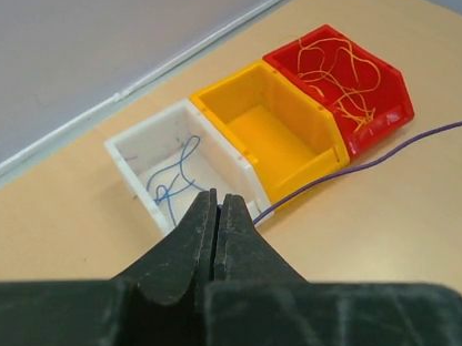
Prompt: Would the white bin at pixel [148, 152] mostly fit inside a crop of the image's left half?
Response: Yes.

Prompt: To centre the white bin at pixel [148, 152] in the frame, would a left or right pan of the camera help?
Response: Left.

